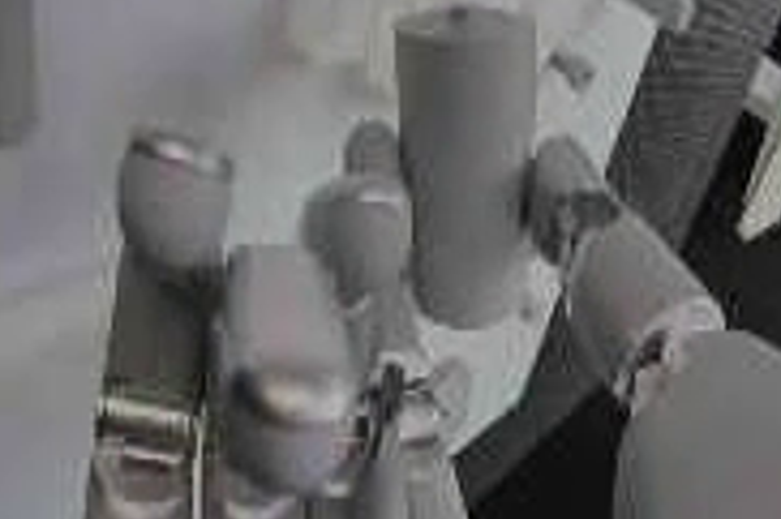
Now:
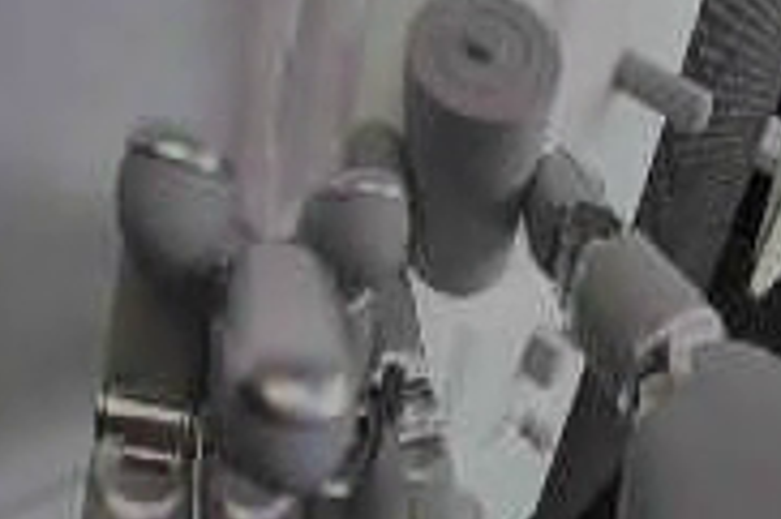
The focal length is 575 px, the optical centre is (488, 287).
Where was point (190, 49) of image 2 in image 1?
out of view
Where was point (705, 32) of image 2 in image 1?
out of view
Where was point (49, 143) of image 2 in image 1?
out of view
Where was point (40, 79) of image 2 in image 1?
out of view
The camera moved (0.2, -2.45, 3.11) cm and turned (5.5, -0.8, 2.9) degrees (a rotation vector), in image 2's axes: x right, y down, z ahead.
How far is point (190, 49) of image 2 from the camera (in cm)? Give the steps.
In image 1: out of view, so can't triangulate
Estimated depth ≈ 10.5 cm
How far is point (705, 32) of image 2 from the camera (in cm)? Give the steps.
In image 1: out of view, so can't triangulate
Estimated depth ≈ 35.3 cm
